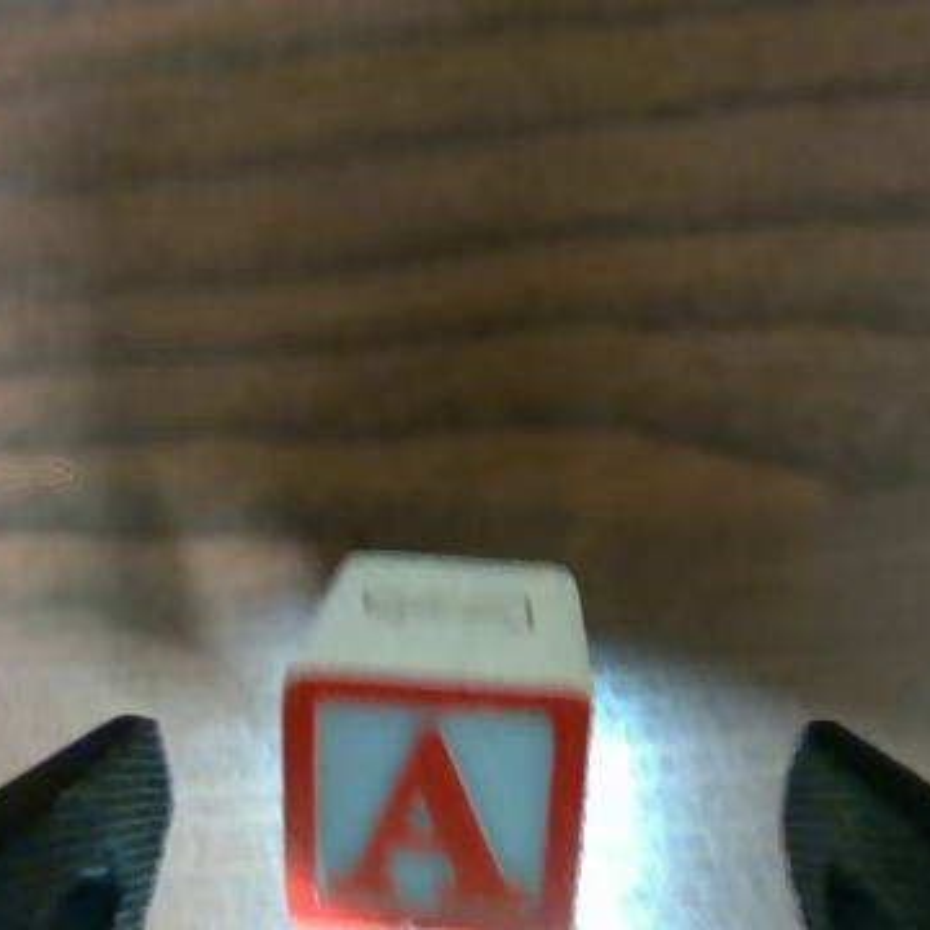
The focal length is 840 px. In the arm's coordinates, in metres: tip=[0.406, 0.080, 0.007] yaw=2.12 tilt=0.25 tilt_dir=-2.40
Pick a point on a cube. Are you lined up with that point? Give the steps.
Cube: pixel (437, 683)
Going straight down, the gripper lands at: (458, 763)
Error right in the picture ~ -0.001 m
Error up in the picture ~ 0.016 m
Picture right, in the arm's axes = (cos(yaw), sin(yaw)) = (cos(2.12), sin(2.12)) = (-0.522, 0.853)
Picture up, in the arm's axes = (-sin(yaw), cos(yaw)) = (-0.853, -0.522)
Move = error right * picture right + error up * picture up = -0.001 * (-0.522, 0.853) + 0.016 * (-0.853, -0.522) = (-0.013, -0.009) m
New position = tip + move = (0.406, 0.080) + (-0.013, -0.009) = (0.393, 0.071) m
Distance to move = sqrt((-0.013)**2 + (-0.009)**2) = 0.016 m
Lined up (within 0.02 m)? 0.016 < 0.02, so yes
